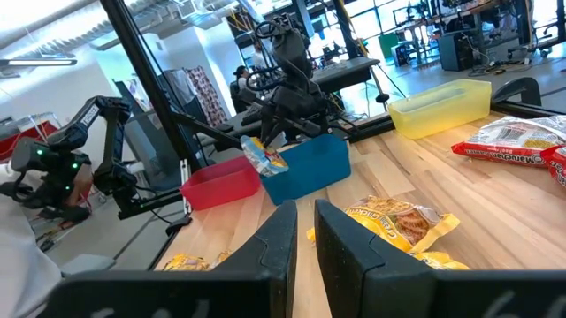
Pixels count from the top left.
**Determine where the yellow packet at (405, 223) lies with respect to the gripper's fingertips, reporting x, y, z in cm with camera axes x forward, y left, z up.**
[20.9, -12.8, -5.1]

